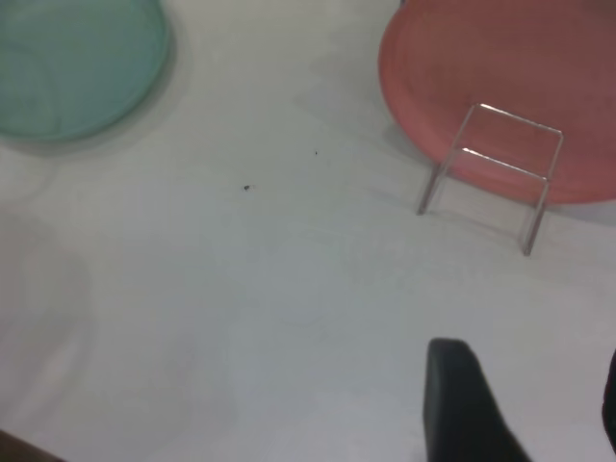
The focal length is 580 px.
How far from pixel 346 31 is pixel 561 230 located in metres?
0.26

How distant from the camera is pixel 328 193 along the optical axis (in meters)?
0.48

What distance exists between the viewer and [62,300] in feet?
1.53

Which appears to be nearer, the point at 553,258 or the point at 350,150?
the point at 553,258

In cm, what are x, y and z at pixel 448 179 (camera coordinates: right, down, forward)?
(11.8, -4.6, 47.7)

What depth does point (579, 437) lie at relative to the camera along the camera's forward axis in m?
0.39

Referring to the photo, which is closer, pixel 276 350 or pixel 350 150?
pixel 276 350

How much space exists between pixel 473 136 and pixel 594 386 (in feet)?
0.65

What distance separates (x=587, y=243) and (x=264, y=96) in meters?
0.29

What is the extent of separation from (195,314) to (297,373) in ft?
0.30

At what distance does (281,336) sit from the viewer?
1.437 feet

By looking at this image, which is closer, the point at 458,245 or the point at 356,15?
the point at 458,245

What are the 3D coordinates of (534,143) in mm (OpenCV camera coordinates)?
(170, -68, 433)

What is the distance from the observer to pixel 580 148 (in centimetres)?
41.4

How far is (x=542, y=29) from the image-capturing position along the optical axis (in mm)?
377

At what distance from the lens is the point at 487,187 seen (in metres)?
0.46

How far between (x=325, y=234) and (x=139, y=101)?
219 millimetres

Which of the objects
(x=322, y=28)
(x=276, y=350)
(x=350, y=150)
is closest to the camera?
(x=276, y=350)

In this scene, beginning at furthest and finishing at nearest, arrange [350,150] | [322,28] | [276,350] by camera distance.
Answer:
[322,28]
[350,150]
[276,350]

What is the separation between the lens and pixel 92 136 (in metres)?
0.53

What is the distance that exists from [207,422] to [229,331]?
0.217ft

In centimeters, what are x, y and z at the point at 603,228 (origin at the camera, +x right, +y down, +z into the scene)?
(22.8, -0.5, 44.8)

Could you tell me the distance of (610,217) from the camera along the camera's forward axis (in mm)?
451
